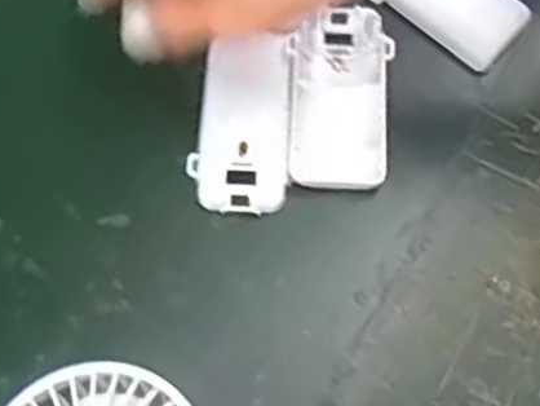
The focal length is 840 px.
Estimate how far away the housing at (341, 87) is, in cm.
40.7
